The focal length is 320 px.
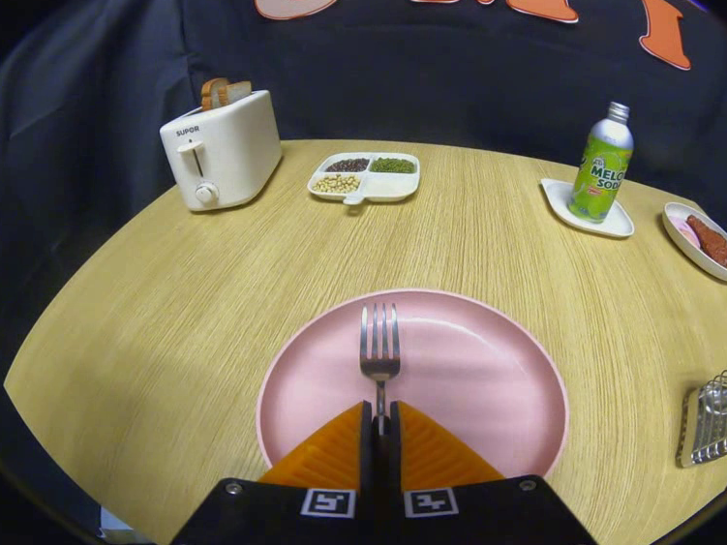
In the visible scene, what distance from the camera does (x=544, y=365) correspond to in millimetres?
189

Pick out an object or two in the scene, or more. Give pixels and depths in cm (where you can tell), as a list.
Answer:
- white toaster [222,150]: 36.6 cm
- pink plate [490,371]: 21.1 cm
- green soda bottle [604,163]: 28.6 cm
- metal fork [378,348]

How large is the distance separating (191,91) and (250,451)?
1.021m

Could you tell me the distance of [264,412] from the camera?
7.03 inches

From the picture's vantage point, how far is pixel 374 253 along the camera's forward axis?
0.341 meters

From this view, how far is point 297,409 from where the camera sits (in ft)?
0.641

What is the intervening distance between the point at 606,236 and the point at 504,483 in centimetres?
42.1

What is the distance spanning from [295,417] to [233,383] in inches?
2.56

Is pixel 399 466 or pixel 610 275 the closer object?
pixel 399 466

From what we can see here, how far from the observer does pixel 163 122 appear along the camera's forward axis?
0.699 m

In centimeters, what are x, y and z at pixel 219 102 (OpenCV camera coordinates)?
(-22.1, -29.3, 37.5)

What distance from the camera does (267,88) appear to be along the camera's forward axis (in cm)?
69.4

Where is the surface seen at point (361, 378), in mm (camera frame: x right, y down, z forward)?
(-2, 88, 217)

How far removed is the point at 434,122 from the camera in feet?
2.088

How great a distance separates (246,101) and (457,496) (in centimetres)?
50.8

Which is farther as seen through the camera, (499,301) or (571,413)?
(499,301)

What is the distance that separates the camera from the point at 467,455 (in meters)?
0.089

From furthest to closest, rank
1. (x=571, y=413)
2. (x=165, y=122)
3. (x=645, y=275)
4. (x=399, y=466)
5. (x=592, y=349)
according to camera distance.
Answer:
(x=165, y=122), (x=645, y=275), (x=592, y=349), (x=571, y=413), (x=399, y=466)
